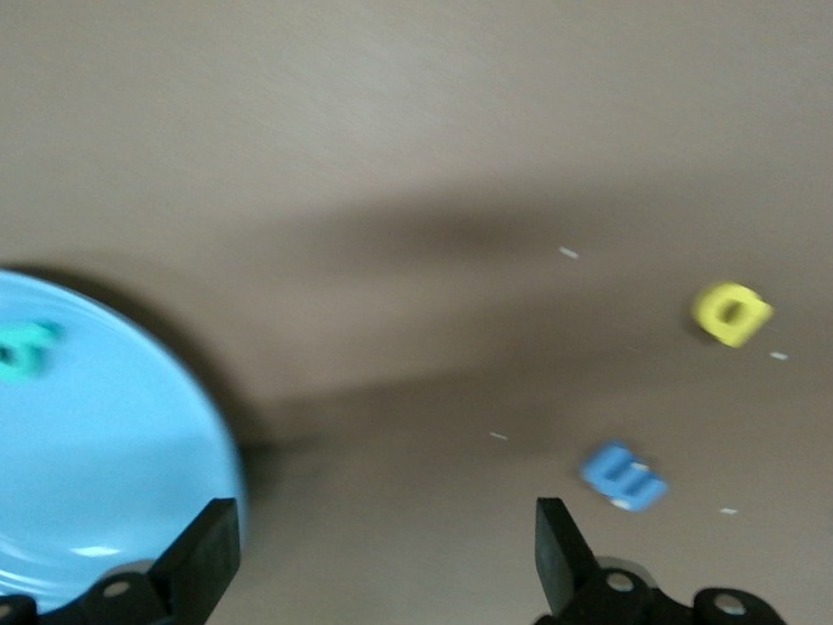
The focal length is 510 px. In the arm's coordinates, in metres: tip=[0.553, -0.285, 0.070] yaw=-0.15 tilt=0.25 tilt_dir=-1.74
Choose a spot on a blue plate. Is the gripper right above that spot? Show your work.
Blue plate: at (117, 455)
Spot straight below the gripper: (398, 396)
Offset right in the picture ~ -0.133 m
Offset up in the picture ~ -0.024 m
Picture right, in the arm's axes = (cos(yaw), sin(yaw)) = (cos(-0.15), sin(-0.15)) = (0.989, -0.149)
Picture up, in the arm's axes = (-sin(yaw), cos(yaw)) = (0.149, 0.989)
Move = offset right * picture right + offset up * picture up = -0.133 * (0.989, -0.149) + (-0.024) * (0.149, 0.989) = (-0.135, -0.004) m
Goal = tip + move = (0.553, -0.285) + (-0.135, -0.004) = (0.418, -0.289) m
Length of the move = sqrt((-0.135)**2 + (-0.004)**2) = 0.135 m
Lined up (within 0.02 m)? 0.135 >= 0.02, so no
